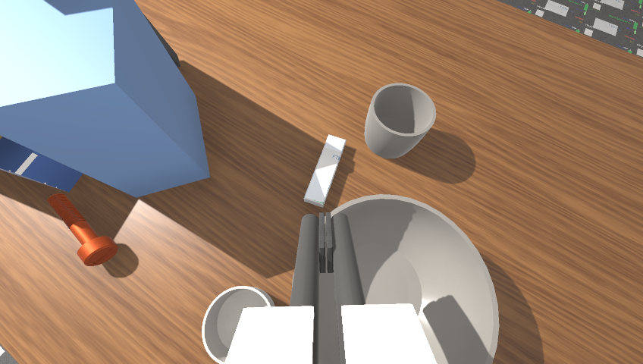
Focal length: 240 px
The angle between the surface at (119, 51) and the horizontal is 90 degrees.
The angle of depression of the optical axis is 68 degrees.
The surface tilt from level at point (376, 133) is 89 degrees.
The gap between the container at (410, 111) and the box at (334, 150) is 1.7 cm.
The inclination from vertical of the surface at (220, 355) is 3 degrees.
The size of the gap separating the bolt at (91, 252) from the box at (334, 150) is 13.5 cm.
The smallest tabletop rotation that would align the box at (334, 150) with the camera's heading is 14 degrees.
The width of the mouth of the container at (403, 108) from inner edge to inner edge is 4.5 cm.
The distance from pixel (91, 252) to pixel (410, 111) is 25.5 cm.
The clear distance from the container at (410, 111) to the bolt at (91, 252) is 20.3 cm.
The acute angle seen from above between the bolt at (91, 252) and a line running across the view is 41 degrees.
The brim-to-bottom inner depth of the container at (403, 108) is 3.7 cm.
